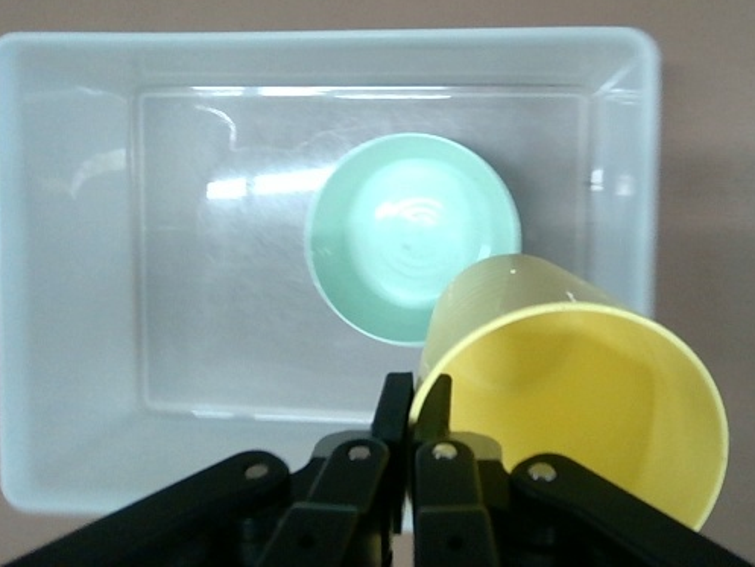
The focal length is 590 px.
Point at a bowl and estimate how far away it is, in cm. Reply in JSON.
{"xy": [395, 233], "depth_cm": 37.8}
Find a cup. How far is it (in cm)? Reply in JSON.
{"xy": [570, 402], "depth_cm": 20.7}
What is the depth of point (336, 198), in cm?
37.3
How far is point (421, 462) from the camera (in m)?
0.115
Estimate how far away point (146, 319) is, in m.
0.392
